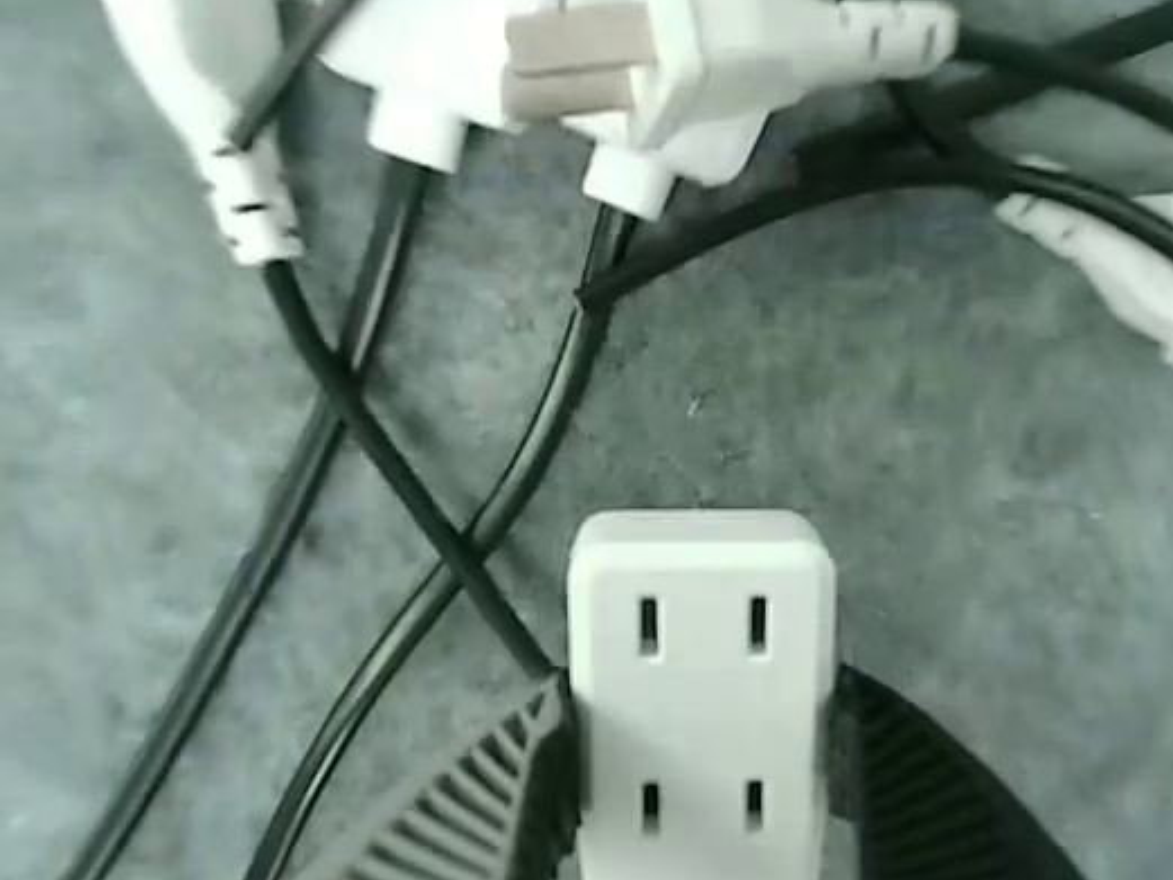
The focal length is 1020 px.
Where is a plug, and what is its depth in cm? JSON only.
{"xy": [703, 611], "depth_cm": 10.9}
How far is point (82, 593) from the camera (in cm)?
14.2
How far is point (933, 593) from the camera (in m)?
0.15
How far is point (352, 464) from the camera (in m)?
0.14
